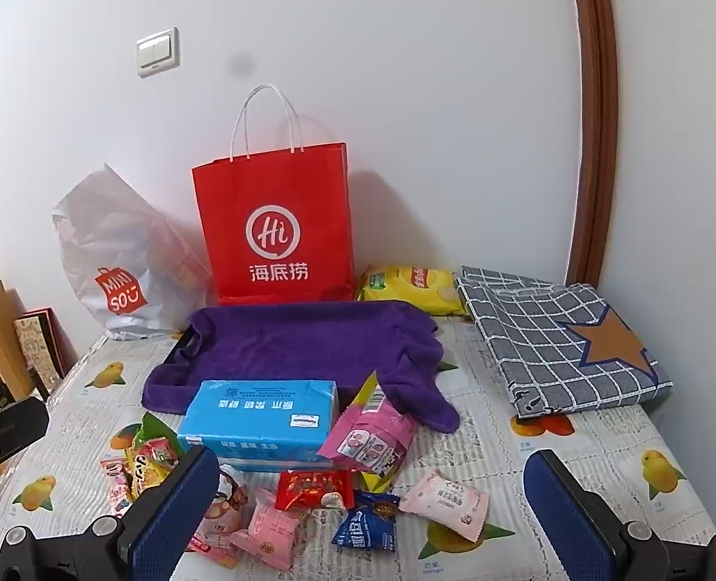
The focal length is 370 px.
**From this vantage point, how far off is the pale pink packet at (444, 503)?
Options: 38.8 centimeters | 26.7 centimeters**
26.7 centimeters

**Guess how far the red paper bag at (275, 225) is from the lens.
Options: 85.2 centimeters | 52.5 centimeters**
52.5 centimeters

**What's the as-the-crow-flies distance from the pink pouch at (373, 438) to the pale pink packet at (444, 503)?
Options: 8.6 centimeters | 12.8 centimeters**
8.6 centimeters

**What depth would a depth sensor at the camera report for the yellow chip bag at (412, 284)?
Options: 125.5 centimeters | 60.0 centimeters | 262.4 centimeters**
60.0 centimeters

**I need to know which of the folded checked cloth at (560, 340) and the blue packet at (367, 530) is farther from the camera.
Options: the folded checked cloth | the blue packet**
the folded checked cloth

